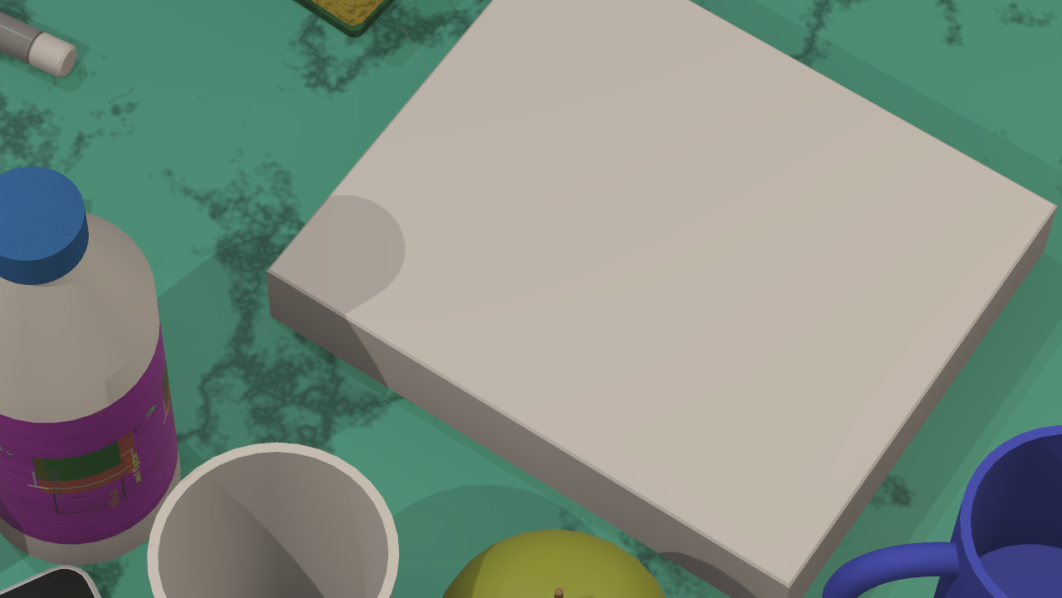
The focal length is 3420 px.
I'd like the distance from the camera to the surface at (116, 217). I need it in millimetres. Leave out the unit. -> 1111
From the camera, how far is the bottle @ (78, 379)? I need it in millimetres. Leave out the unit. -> 954
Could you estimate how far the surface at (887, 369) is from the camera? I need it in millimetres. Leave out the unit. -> 1055
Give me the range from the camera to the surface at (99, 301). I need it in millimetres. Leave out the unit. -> 949
